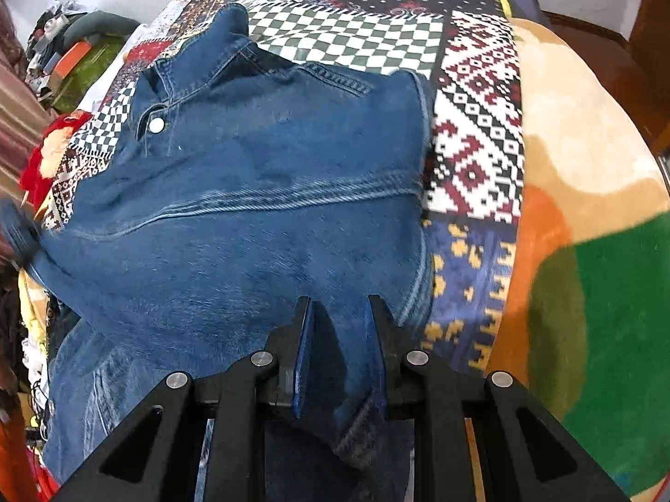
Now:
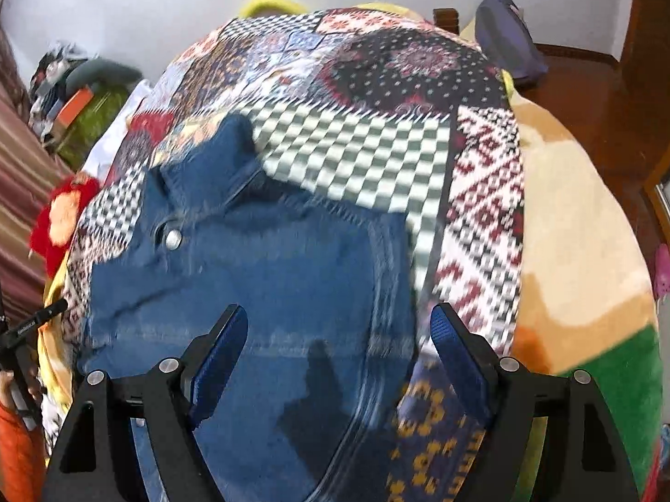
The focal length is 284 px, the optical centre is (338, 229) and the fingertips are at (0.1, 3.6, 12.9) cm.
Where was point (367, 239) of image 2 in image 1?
[355, 95]
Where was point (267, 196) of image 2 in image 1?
[254, 71]
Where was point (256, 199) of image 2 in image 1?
[242, 74]
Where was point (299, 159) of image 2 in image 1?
[290, 42]
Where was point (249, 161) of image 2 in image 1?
[239, 38]
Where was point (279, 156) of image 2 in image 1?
[271, 41]
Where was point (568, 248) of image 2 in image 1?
[572, 124]
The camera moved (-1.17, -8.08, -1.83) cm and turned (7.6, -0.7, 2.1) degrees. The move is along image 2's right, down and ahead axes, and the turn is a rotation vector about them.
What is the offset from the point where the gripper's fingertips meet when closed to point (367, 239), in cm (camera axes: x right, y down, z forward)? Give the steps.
In image 1: (355, 95)
Lens distortion: too large to triangulate
Depth ~ 22.6 cm
Right of the camera = (x - centre x) * depth / focal length = (367 - 338) * 22.6 / 284 = 2.3 cm
Down from the camera = (y - centre y) * depth / focal length = (239 - 229) * 22.6 / 284 = 0.8 cm
From the fingertips = (right, down, depth) - fingertips = (2.3, 0.8, 22.6) - (0.1, 3.6, 12.9) = (2.2, -2.8, 9.7) cm
Between the fingers? no
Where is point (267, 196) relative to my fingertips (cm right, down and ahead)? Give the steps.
In image 1: (254, 71)
Lens distortion: too large to triangulate
Depth ~ 25.3 cm
Right of the camera ~ -6.5 cm
Down from the camera ~ -3.0 cm
From the fingertips = (right, down, depth) - fingertips = (-6.5, -3.0, 25.3) - (0.1, 3.6, 12.9) = (-6.6, -6.6, 12.4) cm
Between the fingers? no
